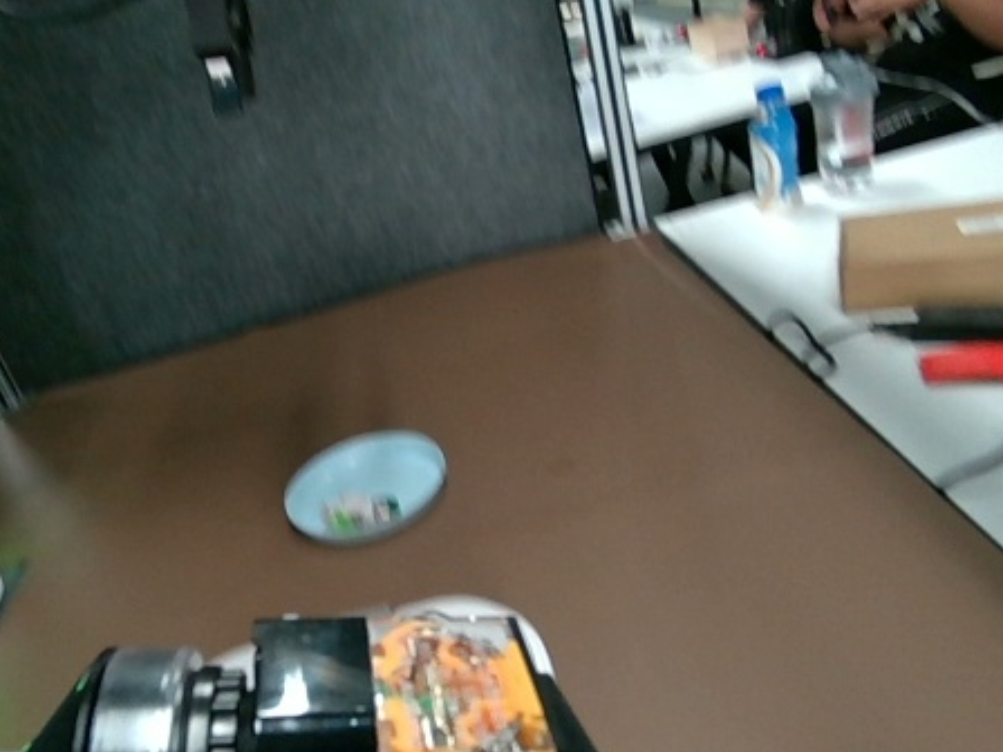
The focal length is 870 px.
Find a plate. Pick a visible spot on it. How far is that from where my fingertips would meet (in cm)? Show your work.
Where the fingertips would meet: pixel (331, 707), depth ≈ 16.4 cm
Plate: pixel (370, 486), depth ≈ 96.2 cm
Forward = object depth - fingertip depth = 96.2 - 16.4 = 79.8 cm
Right of the fingertips ≈ -0.9 cm
Down from the fingertips ≈ 4.6 cm
Distance = sqrt(forward^2 + right^2 + down^2) = sqrt(79.8^2 + (-0.9)^2 + 4.6^2) = 79.9 cm
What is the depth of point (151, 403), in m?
1.41
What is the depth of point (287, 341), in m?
1.49
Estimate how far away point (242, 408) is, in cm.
128.7
